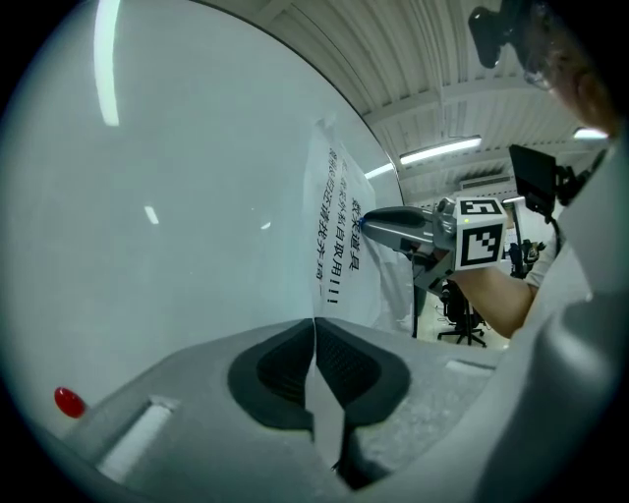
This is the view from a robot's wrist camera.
What's the distance to pixel (289, 128) from the camera position?
[A] 20.6 cm
[B] 13.4 cm
Answer:
B
please estimate depth for pixel (192, 275)
[A] 6.7 cm
[B] 20.6 cm
[C] 3.8 cm
[D] 11.7 cm
Answer:
A
What's the length of the vector from pixel (315, 235) to pixel (221, 133)?
[A] 49.1 cm
[B] 6.0 cm
[C] 12.1 cm
[D] 24.4 cm
Answer:
C
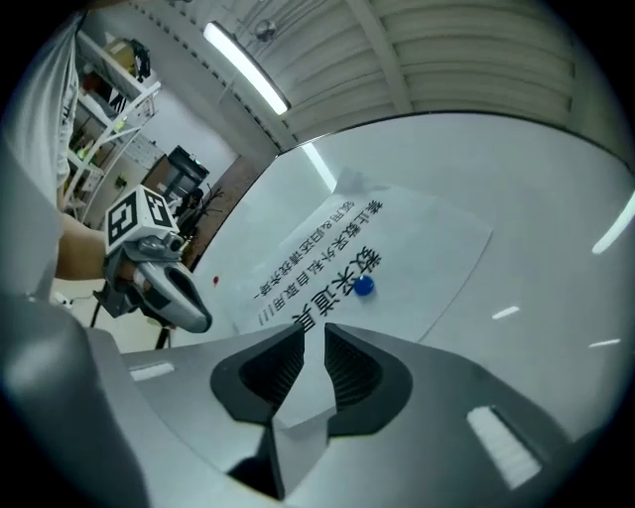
What's the distance to pixel (327, 180) from the camera position?
[A] 26.3 cm
[B] 15.9 cm
[C] 5.8 cm
[D] 9.6 cm
Answer:
A
please estimate depth for pixel (311, 134)
[A] 79.3 cm
[B] 151.9 cm
Answer:
B
What's the length of the vector from pixel (443, 204) to pixel (289, 176)?
[A] 35.9 cm
[B] 11.4 cm
[C] 16.7 cm
[D] 24.5 cm
Answer:
A
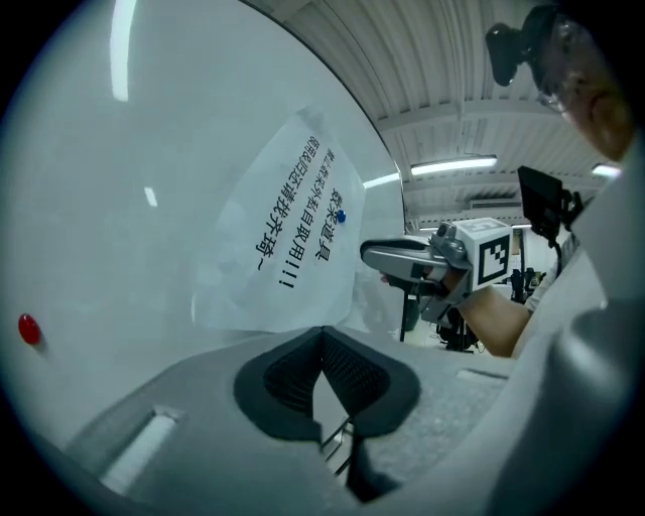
What's the distance to pixel (223, 171) from the camera position?
[A] 4.6 cm
[B] 2.1 cm
[C] 22.1 cm
[D] 10.1 cm
Answer:
D
please estimate depth for pixel (266, 202)
[A] 13.4 cm
[B] 21.7 cm
Answer:
A
What's the length of the vector from pixel (223, 171) to pixel (266, 202)?
[A] 4.7 cm
[B] 2.6 cm
Answer:
A
